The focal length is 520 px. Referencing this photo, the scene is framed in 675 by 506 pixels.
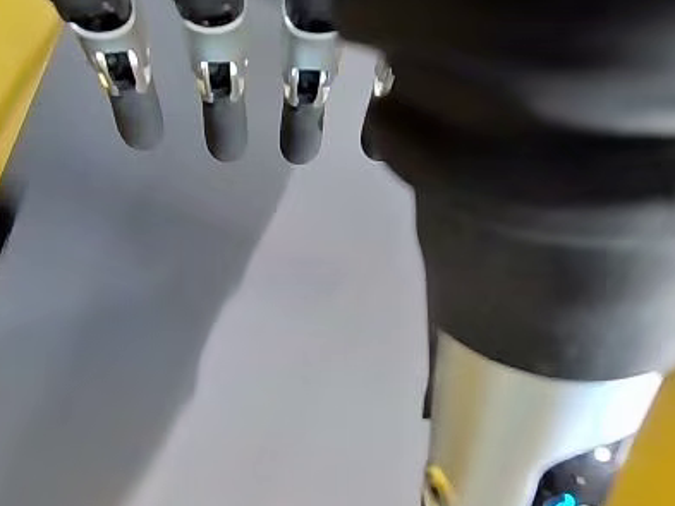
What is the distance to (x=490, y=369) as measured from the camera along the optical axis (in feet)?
0.304

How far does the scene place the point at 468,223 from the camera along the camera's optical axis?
7.2 centimetres

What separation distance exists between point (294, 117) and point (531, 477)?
13.0cm

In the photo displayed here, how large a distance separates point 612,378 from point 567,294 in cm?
2.1

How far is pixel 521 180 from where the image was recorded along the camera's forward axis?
0.064m

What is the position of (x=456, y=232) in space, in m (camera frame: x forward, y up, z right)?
(0.075, 0.003, 0.016)

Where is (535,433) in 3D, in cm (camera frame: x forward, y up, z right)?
(10.1, -3.5, 3.8)

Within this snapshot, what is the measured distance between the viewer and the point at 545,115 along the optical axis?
0.059m

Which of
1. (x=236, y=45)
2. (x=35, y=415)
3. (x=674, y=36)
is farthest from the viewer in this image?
(x=35, y=415)

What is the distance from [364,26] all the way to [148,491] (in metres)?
0.820

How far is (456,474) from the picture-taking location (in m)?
0.171

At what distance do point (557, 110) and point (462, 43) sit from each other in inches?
0.48

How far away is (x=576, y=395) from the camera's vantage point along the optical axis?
87 millimetres

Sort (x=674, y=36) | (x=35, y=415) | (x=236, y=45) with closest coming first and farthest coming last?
(x=674, y=36) < (x=236, y=45) < (x=35, y=415)

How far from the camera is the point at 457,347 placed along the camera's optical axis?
0.314ft

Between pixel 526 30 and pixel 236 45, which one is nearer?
pixel 526 30

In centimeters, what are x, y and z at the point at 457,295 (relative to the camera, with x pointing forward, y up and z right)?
(8.4, -0.7, 1.9)

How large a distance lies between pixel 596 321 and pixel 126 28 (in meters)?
0.116

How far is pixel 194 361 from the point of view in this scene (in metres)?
0.748

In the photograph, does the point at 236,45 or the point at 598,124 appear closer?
the point at 598,124

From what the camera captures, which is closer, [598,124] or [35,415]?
[598,124]

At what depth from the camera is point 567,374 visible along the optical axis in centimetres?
8.4
